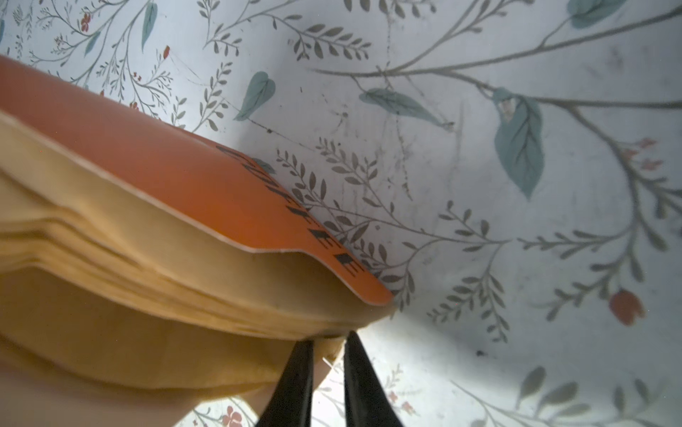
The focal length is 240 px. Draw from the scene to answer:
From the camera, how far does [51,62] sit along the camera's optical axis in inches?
9.29

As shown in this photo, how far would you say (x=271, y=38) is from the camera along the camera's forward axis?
134 millimetres

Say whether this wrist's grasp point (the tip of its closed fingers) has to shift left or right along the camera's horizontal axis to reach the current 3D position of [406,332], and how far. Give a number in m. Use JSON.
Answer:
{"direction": "right", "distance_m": 0.036}

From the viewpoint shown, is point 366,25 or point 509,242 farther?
point 366,25

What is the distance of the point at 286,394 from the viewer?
0.206 ft

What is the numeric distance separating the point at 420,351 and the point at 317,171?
91 millimetres

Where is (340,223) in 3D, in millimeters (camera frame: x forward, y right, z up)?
(119, 5, -7)

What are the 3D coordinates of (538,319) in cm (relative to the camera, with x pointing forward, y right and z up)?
(8.9, 7.8, -3.8)

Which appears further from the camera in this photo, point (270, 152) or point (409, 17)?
point (270, 152)

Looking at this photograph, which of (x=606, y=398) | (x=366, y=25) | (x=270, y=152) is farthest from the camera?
(x=270, y=152)

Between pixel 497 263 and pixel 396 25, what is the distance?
0.104 metres

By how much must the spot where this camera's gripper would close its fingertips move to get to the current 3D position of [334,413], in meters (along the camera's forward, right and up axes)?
(0.026, 0.004, -0.047)

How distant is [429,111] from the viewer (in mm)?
103

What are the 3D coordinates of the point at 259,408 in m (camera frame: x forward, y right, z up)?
(0.133, -0.039, -0.104)

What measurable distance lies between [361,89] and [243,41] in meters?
0.082

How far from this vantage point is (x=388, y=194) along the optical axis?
0.360ft

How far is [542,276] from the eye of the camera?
0.288 ft

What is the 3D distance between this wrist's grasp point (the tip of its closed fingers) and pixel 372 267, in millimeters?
37

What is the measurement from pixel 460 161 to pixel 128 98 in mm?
237

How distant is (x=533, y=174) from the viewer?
0.089 m

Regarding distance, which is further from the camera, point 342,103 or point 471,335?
point 342,103

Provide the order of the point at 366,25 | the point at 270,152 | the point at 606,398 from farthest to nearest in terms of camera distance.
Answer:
the point at 270,152 > the point at 366,25 > the point at 606,398

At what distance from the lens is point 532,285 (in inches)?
3.51

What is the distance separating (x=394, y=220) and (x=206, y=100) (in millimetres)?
137

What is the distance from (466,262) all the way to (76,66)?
1.119ft

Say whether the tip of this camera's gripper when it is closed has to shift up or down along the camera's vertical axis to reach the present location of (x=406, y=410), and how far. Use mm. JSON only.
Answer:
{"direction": "down", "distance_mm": 34}

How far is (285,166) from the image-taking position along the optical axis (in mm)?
131
